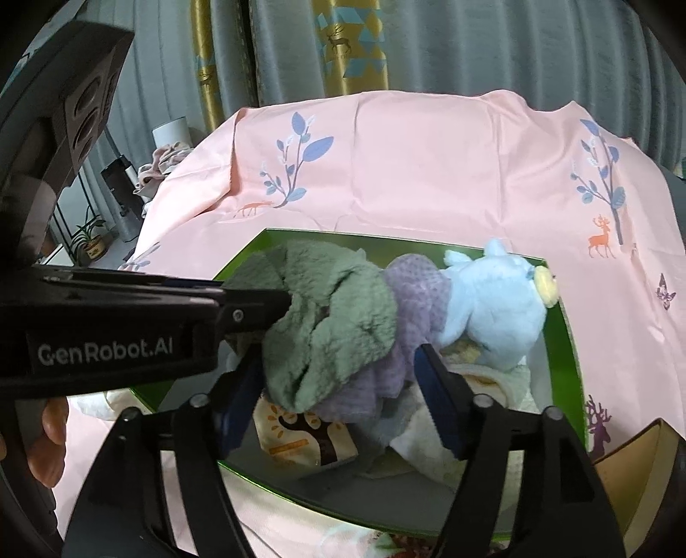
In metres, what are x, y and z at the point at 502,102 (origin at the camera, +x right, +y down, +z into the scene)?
(0.279, -0.315, 0.323)

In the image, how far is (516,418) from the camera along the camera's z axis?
65mm

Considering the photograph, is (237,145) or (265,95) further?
(265,95)

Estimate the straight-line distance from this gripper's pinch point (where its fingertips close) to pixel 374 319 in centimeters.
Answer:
3.2

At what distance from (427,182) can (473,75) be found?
57.2cm

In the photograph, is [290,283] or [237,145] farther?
[237,145]

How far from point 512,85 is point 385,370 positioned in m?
0.898

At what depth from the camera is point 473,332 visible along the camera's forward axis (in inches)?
5.50

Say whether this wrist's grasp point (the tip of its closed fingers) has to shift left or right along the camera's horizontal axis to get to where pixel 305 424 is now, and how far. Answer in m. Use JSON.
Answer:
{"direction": "left", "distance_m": 0.023}

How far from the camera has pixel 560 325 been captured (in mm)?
130

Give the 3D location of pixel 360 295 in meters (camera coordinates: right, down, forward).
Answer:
(0.007, 0.006, 0.111)

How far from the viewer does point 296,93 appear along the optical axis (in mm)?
756

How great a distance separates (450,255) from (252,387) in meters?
0.171

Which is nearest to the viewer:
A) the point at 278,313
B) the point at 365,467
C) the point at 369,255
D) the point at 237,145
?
the point at 278,313

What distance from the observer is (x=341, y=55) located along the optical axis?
59.6 centimetres

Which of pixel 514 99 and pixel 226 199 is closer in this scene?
pixel 514 99

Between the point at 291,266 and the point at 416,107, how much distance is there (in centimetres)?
40.7

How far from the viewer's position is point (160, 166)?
0.508 meters

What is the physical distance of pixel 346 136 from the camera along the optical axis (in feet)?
1.339

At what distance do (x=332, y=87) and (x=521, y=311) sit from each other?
91.1 centimetres

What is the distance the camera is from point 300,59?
0.675 metres

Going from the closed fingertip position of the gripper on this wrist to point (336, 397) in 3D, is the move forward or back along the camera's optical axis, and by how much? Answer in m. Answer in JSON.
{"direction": "back", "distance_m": 0.020}

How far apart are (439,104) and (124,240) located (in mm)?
2229

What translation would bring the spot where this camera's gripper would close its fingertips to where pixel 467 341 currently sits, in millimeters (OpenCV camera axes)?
(76, 1, 20)

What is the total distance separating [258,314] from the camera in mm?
101

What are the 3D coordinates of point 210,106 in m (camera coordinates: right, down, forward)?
(-0.545, -0.710, 0.795)

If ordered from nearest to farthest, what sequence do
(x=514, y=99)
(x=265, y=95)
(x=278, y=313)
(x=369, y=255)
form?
(x=278, y=313) → (x=369, y=255) → (x=514, y=99) → (x=265, y=95)
